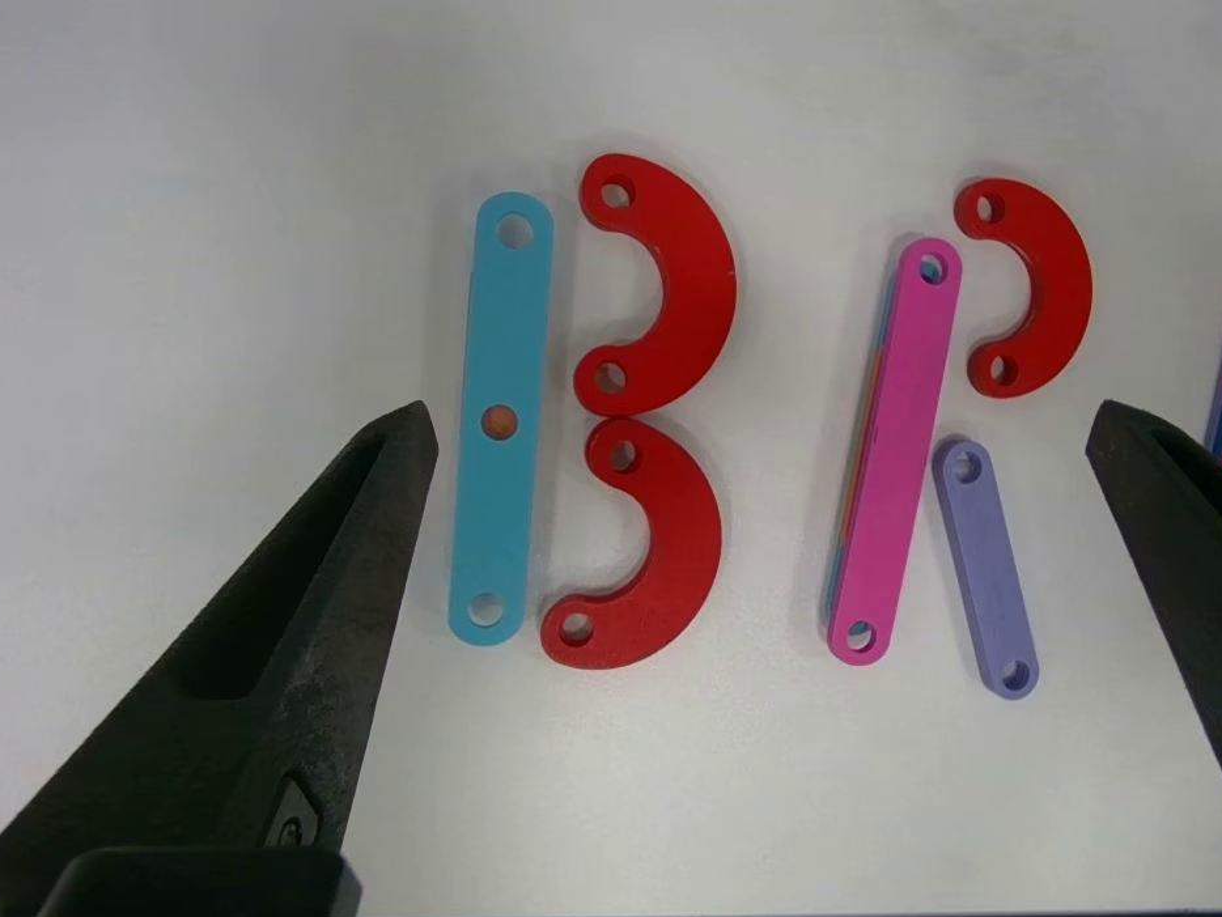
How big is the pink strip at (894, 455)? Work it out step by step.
Actual size ≈ 13.2 cm
Opposite edges: (855, 665), (936, 238)
Size in pixels = √((936 - 855)² + (665 - 238)²) = 435 px
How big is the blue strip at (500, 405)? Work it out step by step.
Actual size ≈ 11.9 cm
Opposite edges: (483, 643), (516, 194)
Size in pixels = √((516 - 483)² + (643 - 194)²) = 450 px
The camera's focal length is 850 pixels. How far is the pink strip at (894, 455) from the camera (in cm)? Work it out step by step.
Depth = focal length × actual size / size in pixels = 850 × 13.2 / 435 = 25.8 cm
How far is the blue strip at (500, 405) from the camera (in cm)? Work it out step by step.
Depth = focal length × actual size / size in pixels = 850 × 11.9 / 450 = 22.5 cm
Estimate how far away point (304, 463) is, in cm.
22.3
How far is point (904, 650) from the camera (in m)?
0.271
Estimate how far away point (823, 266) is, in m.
0.256
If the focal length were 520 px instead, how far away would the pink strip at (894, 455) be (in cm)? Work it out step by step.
Depth = focal length × actual size / size in pixels = 520 × 13.2 / 435 = 15.8 cm
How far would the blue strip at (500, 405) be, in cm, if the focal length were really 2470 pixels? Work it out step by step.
Depth = focal length × actual size / size in pixels = 2470 × 11.9 / 450 = 65.3 cm
